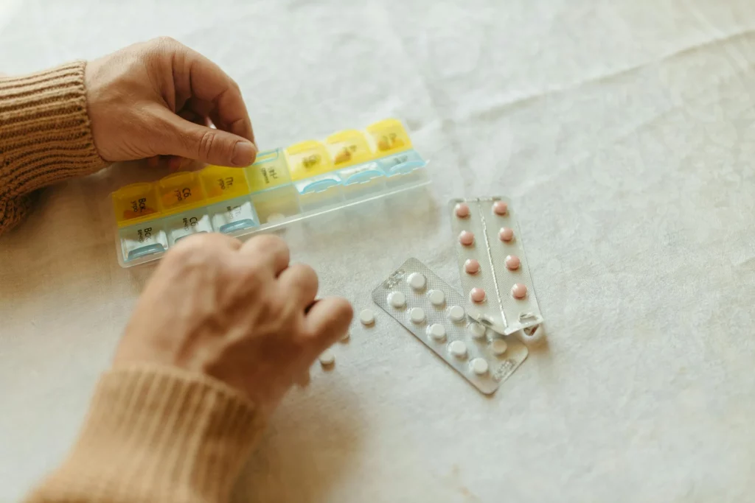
the blister pack seen at (x=447, y=326) z distance from camera: 54 cm.
the blister pack seen at (x=447, y=326) span: 9 cm.
the weekly pill organizer longest dimension: 19 cm.
grip width for the blister pack seen at (x=447, y=326): 4 cm.
depth reading for the weekly pill organizer: 58 cm.
